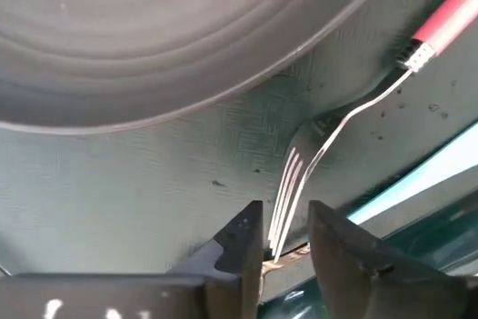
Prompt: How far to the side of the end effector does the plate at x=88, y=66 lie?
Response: Something like 8.0 cm to the left.

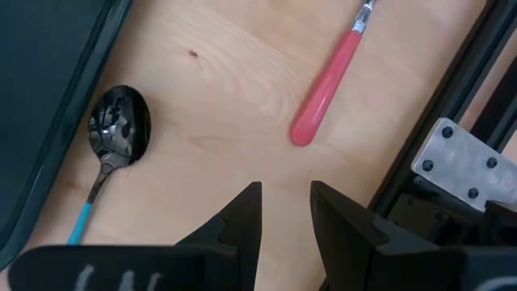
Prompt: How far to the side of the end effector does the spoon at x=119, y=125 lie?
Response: Something like 10.1 cm to the left.

